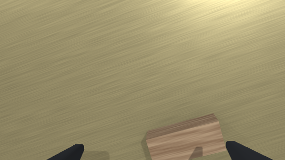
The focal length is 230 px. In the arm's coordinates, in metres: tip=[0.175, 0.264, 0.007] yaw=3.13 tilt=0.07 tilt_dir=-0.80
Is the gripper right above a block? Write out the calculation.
Block: at (185, 140)
Spot straight below the gripper: (157, 113)
Gap right in the image ≈ 0.025 m
Gap up in the image ≈ -0.019 m
Image right, in the arm's axes = (cos(yaw), sin(yaw)) = (cos(3.13), sin(3.13)) = (-1.000, 0.012)
Image up, in the arm's axes = (-sin(yaw), cos(yaw)) = (-0.012, -1.000)
Move = gap right × image right + gap up × image up = 0.025 × (-1.000, 0.012) + (-0.019) × (-0.012, -1.000) = (-0.025, 0.019) m
Goal = tip + move = (0.175, 0.264) + (-0.025, 0.019) = (0.150, 0.283) m
Distance to move = √((-0.025)² + 0.019²) = 0.031 m
Lined up (within 0.02 m)? 0.031 ≥ 0.02, so no
